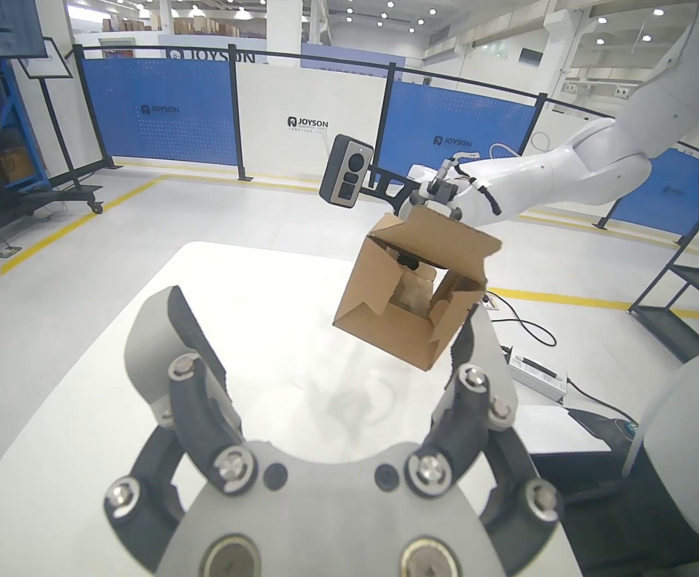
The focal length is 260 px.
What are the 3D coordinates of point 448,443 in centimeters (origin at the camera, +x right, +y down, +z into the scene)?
(2.9, 3.7, 6.4)

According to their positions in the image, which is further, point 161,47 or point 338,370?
point 161,47

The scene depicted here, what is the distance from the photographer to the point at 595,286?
189.7 centimetres

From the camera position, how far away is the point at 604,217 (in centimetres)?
295.2

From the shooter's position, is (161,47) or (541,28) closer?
(161,47)

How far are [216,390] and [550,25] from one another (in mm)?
5816

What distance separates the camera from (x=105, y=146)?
2.763 meters

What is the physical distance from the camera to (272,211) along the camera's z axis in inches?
91.97

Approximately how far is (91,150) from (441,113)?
12.141ft

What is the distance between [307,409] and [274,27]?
160.89 inches

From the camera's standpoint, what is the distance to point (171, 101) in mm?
2480

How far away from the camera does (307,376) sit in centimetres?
36.4

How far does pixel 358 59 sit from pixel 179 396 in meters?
3.156

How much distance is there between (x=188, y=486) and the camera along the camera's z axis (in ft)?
0.805

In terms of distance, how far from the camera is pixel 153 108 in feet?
8.269

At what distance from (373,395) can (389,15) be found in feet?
22.477

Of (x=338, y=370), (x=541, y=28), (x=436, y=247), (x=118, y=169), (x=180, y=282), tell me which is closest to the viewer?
(x=436, y=247)

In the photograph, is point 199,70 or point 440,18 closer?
point 199,70

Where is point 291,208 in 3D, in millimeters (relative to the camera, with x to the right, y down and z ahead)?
(-401, -797, 2448)

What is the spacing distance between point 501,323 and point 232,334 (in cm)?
154.8

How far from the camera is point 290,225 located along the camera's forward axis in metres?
2.162

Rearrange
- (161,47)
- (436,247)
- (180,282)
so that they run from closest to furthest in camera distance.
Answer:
(436,247) → (180,282) → (161,47)

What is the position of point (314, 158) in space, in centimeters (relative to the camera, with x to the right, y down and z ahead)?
(-21.4, -146.1, 279.9)
